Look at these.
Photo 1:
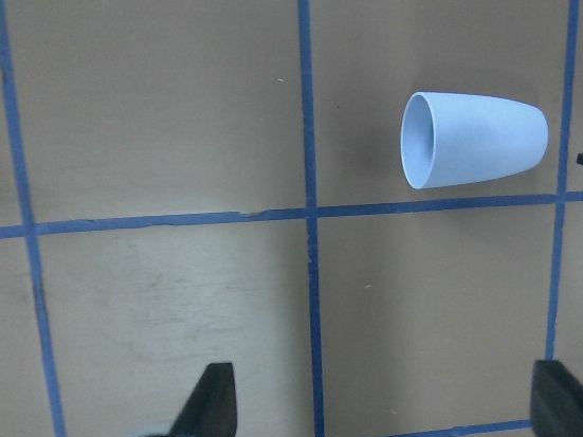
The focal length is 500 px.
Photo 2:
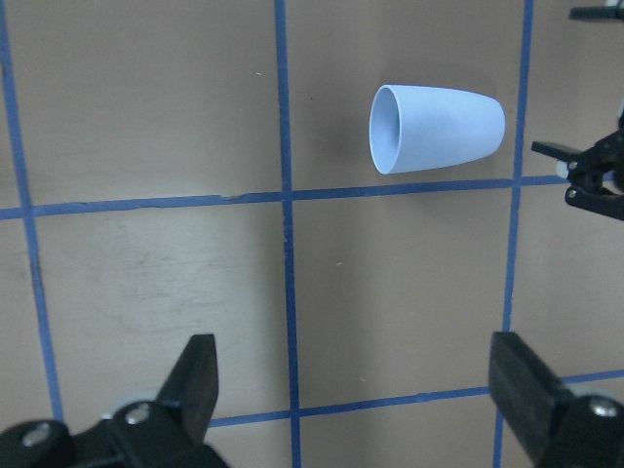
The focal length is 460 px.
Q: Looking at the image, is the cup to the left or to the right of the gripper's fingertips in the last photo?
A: right
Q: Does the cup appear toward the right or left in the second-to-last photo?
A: right
